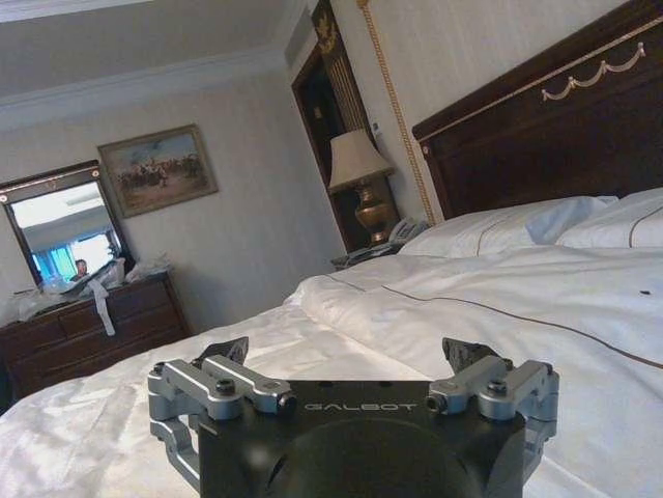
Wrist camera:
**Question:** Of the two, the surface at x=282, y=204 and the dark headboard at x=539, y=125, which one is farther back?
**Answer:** The surface at x=282, y=204

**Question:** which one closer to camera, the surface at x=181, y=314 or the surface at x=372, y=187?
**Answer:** The surface at x=372, y=187

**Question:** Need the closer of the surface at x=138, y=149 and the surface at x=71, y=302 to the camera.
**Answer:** The surface at x=71, y=302

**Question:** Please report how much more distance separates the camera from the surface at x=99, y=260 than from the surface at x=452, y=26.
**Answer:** Roughly 4.9 feet

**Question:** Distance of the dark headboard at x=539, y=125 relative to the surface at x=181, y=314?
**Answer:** Roughly 8.6 feet

